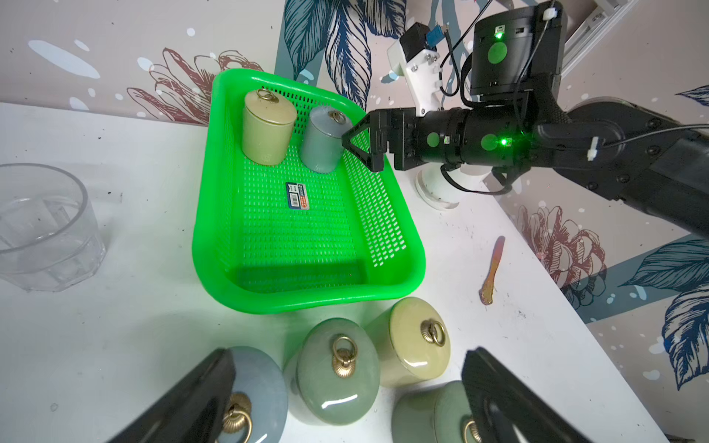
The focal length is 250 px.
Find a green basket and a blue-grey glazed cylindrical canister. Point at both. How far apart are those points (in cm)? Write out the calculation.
Green basket: pixel (279, 259), depth ≈ 34.7 cm
Blue-grey glazed cylindrical canister: pixel (328, 123), depth ≈ 41.6 cm
Difference in the image plane ≈ 21.0 cm
Depth difference = 41.6 − 34.7 = 6.9 cm
Straight-line distance = √(difference in the image plane² + depth difference²) = √(21.0² + 6.9²) = 22.1 cm
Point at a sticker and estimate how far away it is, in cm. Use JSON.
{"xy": [299, 202], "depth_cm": 41.5}
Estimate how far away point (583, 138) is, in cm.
18.5
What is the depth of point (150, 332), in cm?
25.2
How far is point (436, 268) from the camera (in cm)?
46.4
